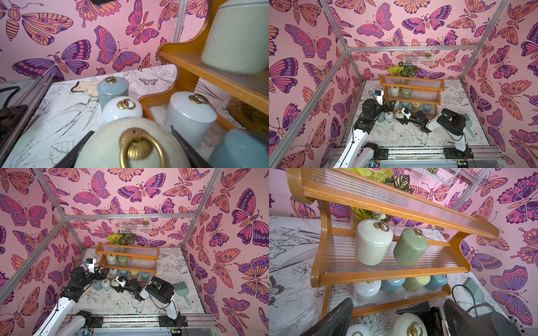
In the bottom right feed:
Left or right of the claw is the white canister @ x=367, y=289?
left
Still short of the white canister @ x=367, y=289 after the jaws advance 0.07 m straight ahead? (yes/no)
yes
